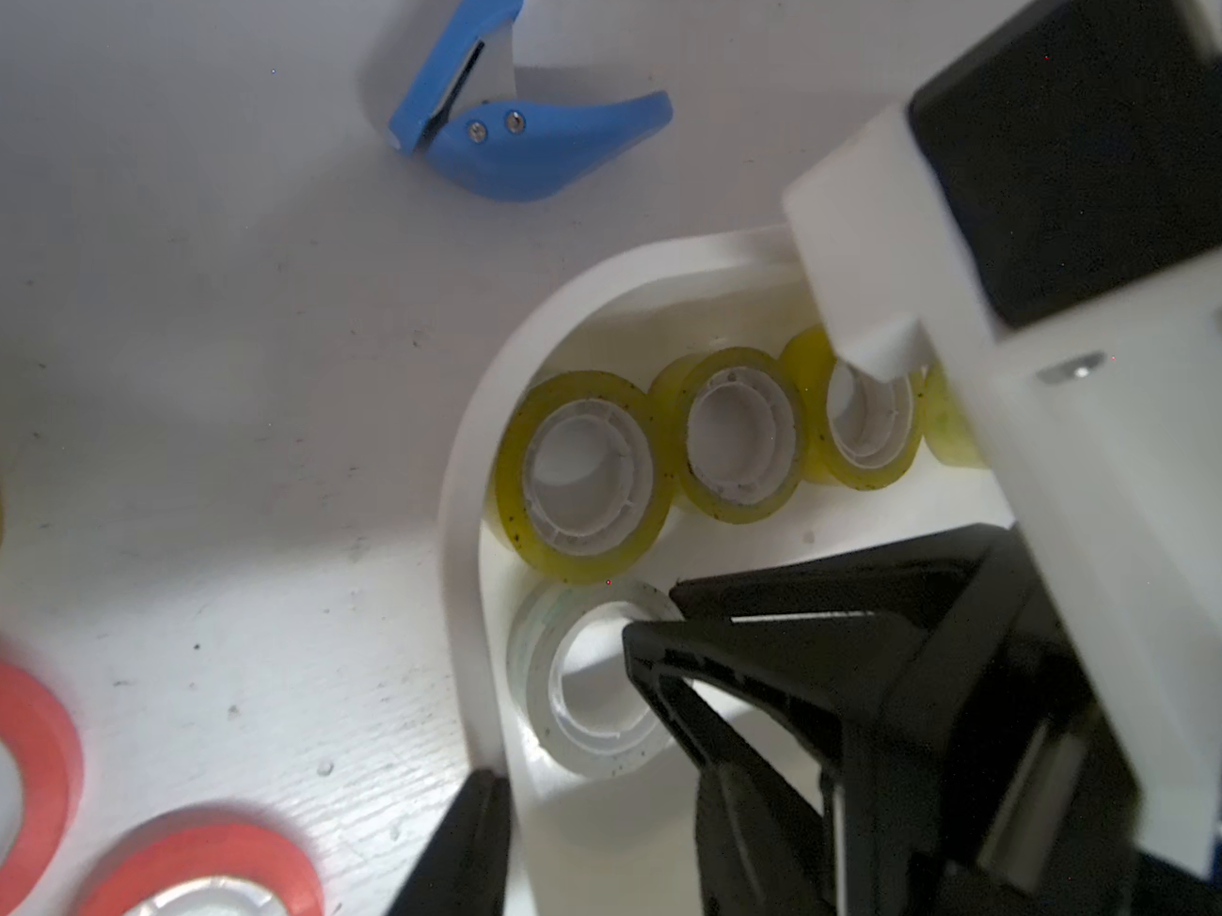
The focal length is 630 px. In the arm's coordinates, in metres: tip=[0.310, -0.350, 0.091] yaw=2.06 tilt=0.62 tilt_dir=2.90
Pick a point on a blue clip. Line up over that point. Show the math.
Blue clip: at (509, 147)
Where the gripper would land: (497, 655)
Offset right in the picture ≈ 0.002 m
Offset up in the picture ≈ 0.110 m
Picture right, in the arm's axes = (cos(yaw), sin(yaw)) = (cos(2.06), sin(2.06)) = (-0.470, 0.883)
Picture up, in the arm's axes = (-sin(yaw), cos(yaw)) = (-0.883, -0.470)
Move = offset right * picture right + offset up * picture up = 0.002 * (-0.470, 0.883) + 0.110 * (-0.883, -0.470) = (-0.098, -0.050) m
New position = tip + move = (0.310, -0.350) + (-0.098, -0.050) = (0.212, -0.400) m
Distance to move = sqrt((-0.098)^2 + (-0.050)^2) = 0.110 m
Lined up before the move (within 0.02 m)? 0.110 >= 0.02, so no
